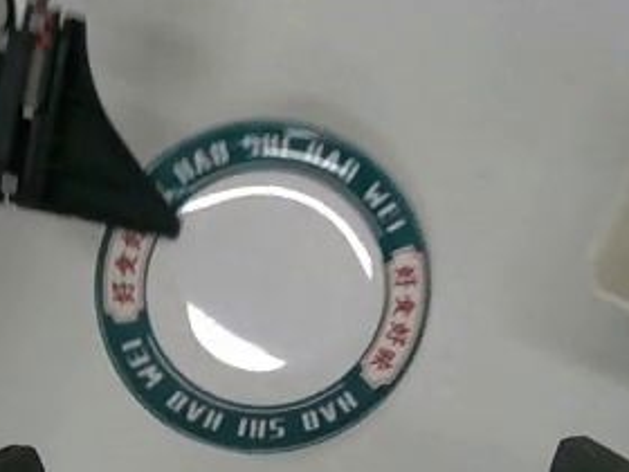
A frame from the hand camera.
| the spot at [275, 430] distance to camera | 49.7 centimeters. |
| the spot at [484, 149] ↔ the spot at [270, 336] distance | 15.9 centimeters. |
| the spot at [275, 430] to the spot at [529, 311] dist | 15.9 centimeters. |
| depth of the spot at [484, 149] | 47.7 centimeters. |
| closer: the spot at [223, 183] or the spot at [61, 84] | The spot at [61, 84]. |
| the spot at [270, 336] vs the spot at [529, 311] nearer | The spot at [529, 311]. |
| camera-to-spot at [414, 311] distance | 47.0 centimeters. |
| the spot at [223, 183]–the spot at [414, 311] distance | 15.4 centimeters. |
